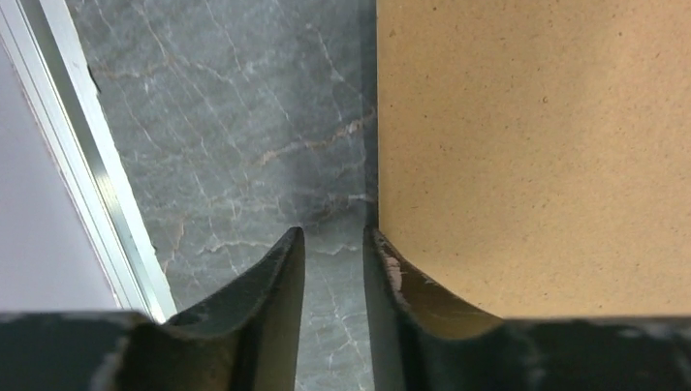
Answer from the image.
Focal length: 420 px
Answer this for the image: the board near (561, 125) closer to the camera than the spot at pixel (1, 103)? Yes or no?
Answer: Yes
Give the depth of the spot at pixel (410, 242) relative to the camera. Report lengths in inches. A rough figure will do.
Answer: 6 inches
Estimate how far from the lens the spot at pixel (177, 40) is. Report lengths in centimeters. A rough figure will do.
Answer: 13 centimeters
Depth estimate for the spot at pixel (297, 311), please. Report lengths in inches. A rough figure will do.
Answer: 5 inches
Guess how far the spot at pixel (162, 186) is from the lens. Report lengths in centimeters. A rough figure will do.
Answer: 16 centimeters
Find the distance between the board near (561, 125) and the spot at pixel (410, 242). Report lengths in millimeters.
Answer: 60 millimeters
